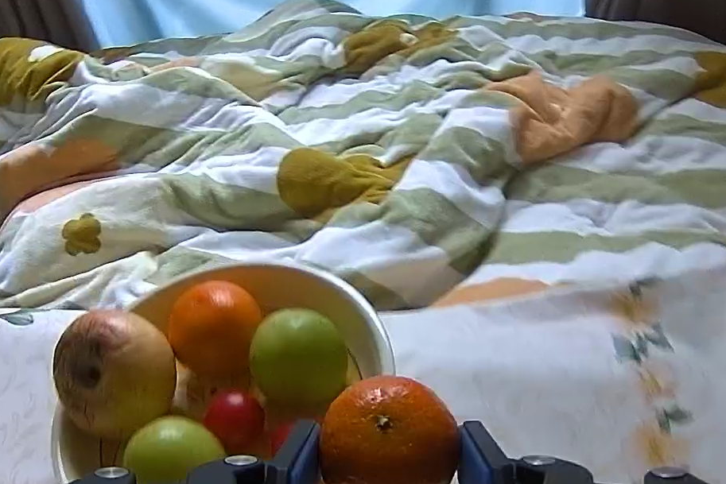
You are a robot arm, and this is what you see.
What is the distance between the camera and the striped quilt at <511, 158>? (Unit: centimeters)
Maybe 74 centimeters.
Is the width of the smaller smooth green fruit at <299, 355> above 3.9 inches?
No.
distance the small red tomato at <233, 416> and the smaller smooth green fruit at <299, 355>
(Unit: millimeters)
Somewhere around 46 millimeters.
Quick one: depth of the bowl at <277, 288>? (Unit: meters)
Depth: 0.36 meters.
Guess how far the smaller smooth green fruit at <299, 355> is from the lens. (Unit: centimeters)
30 centimeters or so.
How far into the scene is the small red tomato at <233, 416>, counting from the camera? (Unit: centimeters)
Roughly 29 centimeters.
